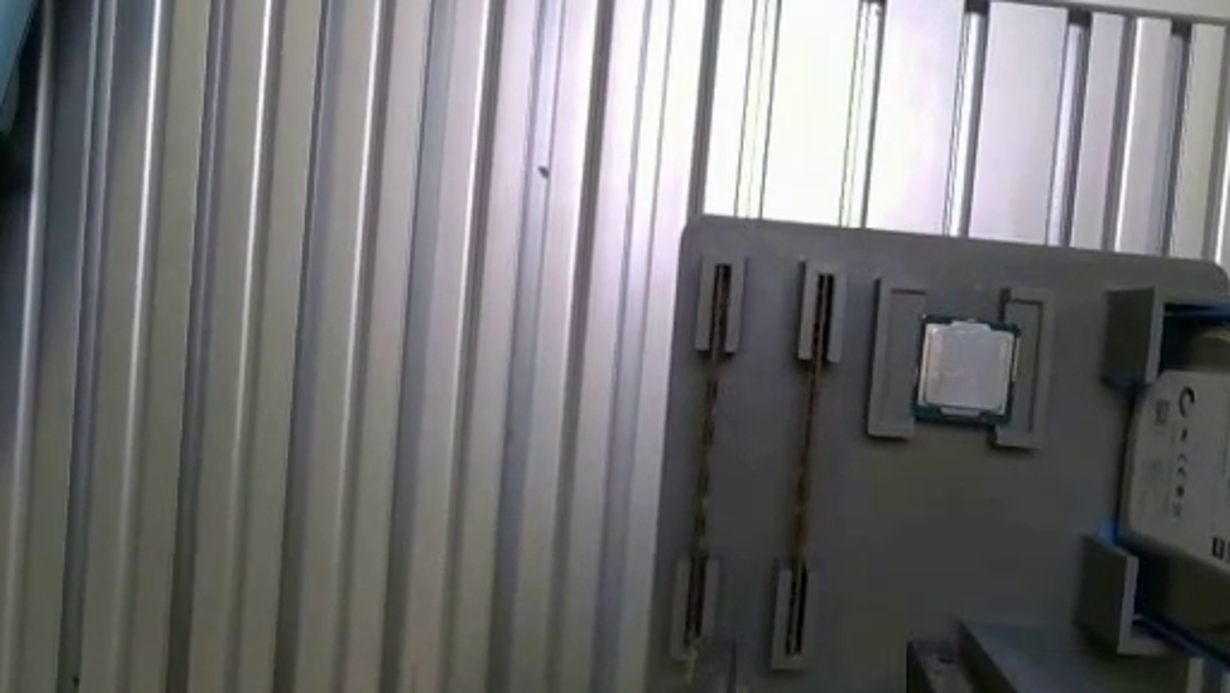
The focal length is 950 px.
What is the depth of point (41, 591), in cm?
35.3
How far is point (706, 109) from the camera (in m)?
0.352
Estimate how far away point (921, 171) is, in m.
0.355
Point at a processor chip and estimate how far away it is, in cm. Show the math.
Location: (969, 356)
Edges: (961, 420), (972, 320)
Size in the image = √((972 - 961)² + (420 - 320)²) = 101 px
Physical size ≈ 3.6 cm
Distance from the camera = focal length × physical size / size in the image = 950 × 3.6 / 101 = 33.9 cm
